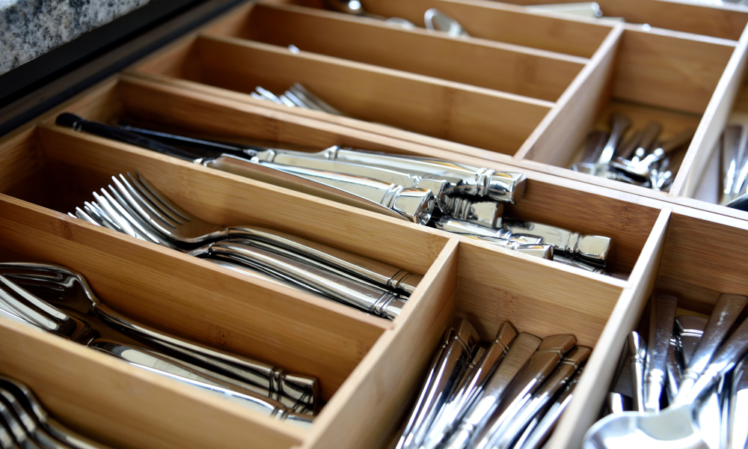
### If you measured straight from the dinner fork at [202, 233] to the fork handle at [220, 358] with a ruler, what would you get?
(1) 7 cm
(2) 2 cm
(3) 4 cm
(1)

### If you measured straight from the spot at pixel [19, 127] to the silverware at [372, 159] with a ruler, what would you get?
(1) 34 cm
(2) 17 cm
(2)

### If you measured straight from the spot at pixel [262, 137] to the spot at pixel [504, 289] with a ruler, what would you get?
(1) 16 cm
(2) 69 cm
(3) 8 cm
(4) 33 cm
(1)

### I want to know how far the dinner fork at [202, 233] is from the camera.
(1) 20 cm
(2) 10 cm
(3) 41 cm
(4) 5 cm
(3)

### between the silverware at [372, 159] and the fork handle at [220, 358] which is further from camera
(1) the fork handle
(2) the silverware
(2)

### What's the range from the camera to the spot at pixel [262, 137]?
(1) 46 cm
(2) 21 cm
(1)

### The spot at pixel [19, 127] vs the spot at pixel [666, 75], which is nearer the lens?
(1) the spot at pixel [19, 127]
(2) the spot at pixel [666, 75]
(1)

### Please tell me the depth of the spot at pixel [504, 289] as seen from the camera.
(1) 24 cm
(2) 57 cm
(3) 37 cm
(3)

